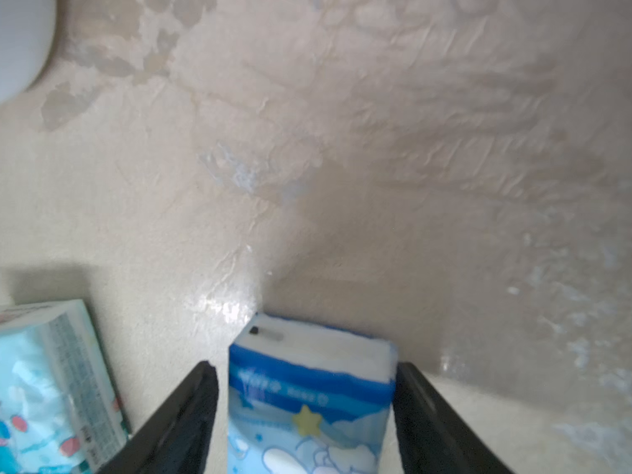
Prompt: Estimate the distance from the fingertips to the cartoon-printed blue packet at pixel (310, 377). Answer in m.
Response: 0.013 meters.

